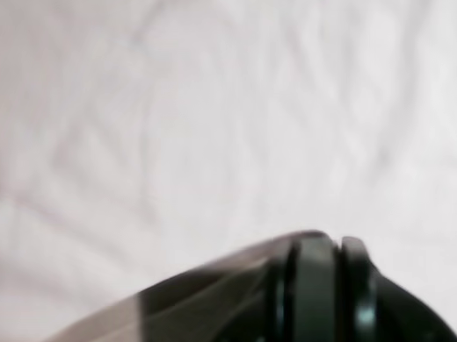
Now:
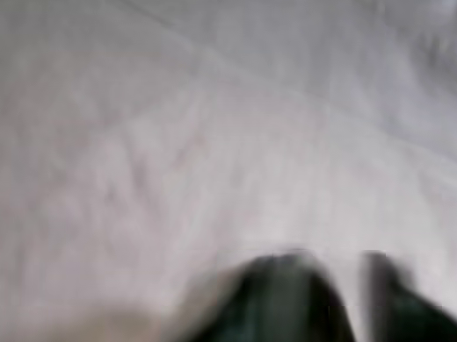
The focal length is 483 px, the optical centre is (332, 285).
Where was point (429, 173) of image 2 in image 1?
out of view
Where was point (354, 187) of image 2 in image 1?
out of view
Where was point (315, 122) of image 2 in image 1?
out of view
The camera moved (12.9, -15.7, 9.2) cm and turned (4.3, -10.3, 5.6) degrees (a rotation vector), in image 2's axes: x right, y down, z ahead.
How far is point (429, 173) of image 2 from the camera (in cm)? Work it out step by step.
Match in image 1: out of view, so can't triangulate
Depth ≈ 20.7 cm
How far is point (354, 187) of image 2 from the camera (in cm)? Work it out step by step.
Match in image 1: out of view, so can't triangulate
Depth ≈ 19.7 cm
